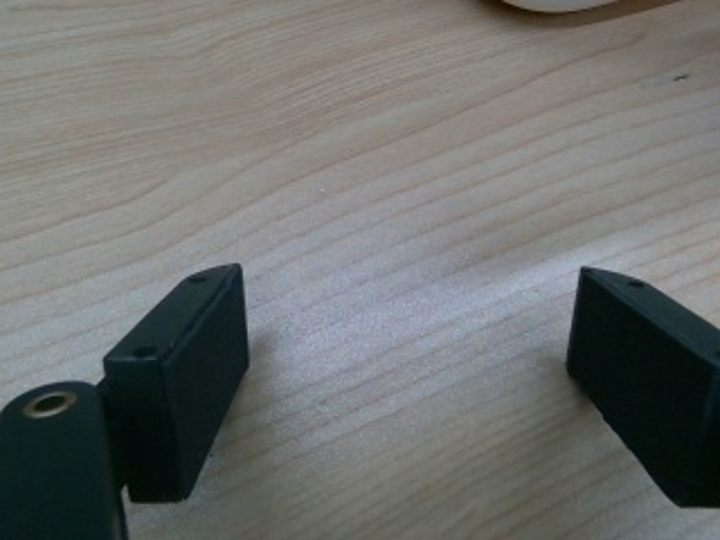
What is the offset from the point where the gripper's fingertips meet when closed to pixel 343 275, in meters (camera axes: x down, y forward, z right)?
(-0.006, 0.005, -0.014)

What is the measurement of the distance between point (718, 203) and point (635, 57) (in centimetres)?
5.8

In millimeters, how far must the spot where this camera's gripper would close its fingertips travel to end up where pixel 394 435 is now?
30

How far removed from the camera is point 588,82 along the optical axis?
15.0 cm

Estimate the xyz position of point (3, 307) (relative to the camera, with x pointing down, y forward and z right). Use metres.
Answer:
(0.009, 0.114, -0.084)

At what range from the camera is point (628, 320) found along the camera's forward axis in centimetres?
7.3

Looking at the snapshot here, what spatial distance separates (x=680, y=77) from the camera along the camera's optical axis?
15.1 cm

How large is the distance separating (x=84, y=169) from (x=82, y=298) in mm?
40

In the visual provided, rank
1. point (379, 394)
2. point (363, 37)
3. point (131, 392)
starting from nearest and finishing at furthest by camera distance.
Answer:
point (131, 392) → point (379, 394) → point (363, 37)

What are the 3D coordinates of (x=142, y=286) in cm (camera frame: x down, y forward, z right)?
(0.4, 11.7, -5.2)

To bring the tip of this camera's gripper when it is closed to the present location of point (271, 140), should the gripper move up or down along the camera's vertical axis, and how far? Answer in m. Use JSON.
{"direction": "up", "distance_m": 0.044}

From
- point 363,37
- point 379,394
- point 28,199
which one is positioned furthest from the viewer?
point 363,37

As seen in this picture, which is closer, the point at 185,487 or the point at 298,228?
the point at 185,487

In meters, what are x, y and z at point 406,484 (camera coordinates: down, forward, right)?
(0.042, 0.096, 0.009)

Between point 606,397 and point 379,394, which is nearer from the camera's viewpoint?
point 606,397

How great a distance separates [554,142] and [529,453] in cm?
8.6

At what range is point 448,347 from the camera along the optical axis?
0.11m

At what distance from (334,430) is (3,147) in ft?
0.40

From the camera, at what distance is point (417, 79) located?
0.493 ft

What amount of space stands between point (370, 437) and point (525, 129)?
0.10 meters

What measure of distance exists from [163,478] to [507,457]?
0.07 meters

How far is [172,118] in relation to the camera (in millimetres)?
143

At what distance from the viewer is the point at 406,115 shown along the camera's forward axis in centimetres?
14.3

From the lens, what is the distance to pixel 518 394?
0.342 feet

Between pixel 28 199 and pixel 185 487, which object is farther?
pixel 28 199

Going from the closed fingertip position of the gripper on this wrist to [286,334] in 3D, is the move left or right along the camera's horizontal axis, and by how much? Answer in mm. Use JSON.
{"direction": "left", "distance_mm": 27}

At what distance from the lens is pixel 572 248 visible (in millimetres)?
121
